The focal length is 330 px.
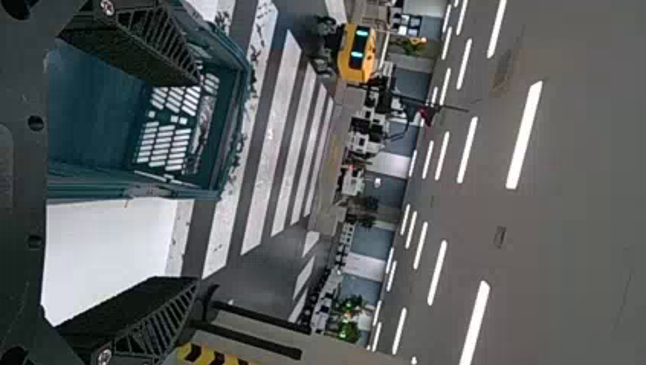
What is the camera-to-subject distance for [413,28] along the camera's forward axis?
49.512 ft

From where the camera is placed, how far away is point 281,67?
3214 millimetres

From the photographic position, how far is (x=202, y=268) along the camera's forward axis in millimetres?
2544

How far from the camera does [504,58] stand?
5084 millimetres

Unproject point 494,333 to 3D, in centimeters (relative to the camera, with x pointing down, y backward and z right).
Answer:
(159.8, -346.2, 180.3)

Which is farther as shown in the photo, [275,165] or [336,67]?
[336,67]

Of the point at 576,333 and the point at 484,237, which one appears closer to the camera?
the point at 576,333

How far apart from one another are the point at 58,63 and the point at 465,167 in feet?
21.382

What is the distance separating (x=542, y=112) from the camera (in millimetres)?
3553

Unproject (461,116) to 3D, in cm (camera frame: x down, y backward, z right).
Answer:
(-146.2, -733.1, 308.9)

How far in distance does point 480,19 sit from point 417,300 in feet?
22.309

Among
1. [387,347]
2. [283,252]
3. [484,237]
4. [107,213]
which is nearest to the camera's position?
[107,213]

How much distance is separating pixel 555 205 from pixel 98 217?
3385 millimetres

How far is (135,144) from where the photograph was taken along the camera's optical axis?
48.9cm

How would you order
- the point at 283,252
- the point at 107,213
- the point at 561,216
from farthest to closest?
the point at 283,252 > the point at 561,216 > the point at 107,213

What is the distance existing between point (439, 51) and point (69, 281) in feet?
53.726

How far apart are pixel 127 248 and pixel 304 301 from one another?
9.177m

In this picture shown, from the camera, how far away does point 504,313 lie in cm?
334.4

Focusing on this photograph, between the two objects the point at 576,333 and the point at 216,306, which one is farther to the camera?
the point at 216,306

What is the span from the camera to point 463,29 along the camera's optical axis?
386.71 inches

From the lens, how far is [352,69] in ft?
13.994

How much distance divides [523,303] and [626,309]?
3.942ft

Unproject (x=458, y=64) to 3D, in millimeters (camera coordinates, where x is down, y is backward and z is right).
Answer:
(-3281, -9165, 3785)
